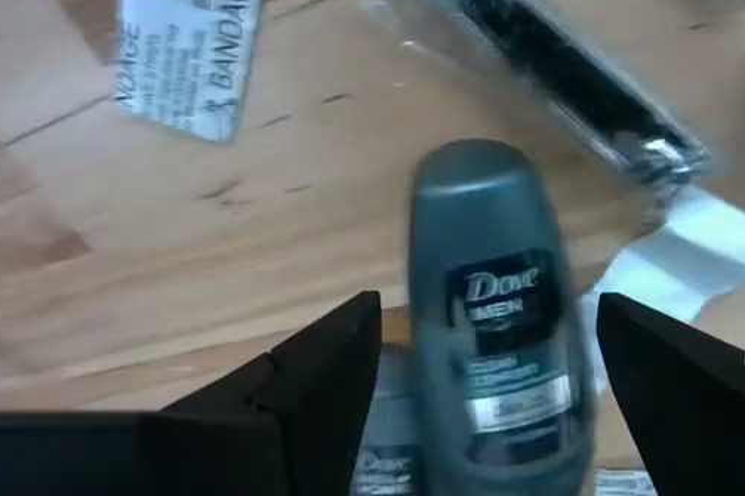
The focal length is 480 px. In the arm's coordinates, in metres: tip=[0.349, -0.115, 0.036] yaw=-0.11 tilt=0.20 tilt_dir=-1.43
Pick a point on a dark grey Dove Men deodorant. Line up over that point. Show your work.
Dark grey Dove Men deodorant: pixel (488, 320)
Spot straight below the gripper: (487, 317)
Offset right in the image ≈ 0.000 m
Offset up in the image ≈ 0.000 m
Image right, in the arm's axes = (cos(yaw), sin(yaw)) = (cos(-0.11), sin(-0.11)) = (0.994, -0.110)
Image up, in the arm's axes = (-sin(yaw), cos(yaw)) = (0.110, 0.994)
Move = offset right * image right + offset up * image up = 0.000 * (0.994, -0.110) + 0.000 * (0.110, 0.994) = (0.000, 0.000) m
New position = tip + move = (0.349, -0.115) + (0.000, 0.000) = (0.349, -0.115) m
Distance to move = sqrt(0.000^2 + 0.000^2) = 0.000 m
Lined up before moving (within 0.02 m)? 0.000 < 0.02, so yes
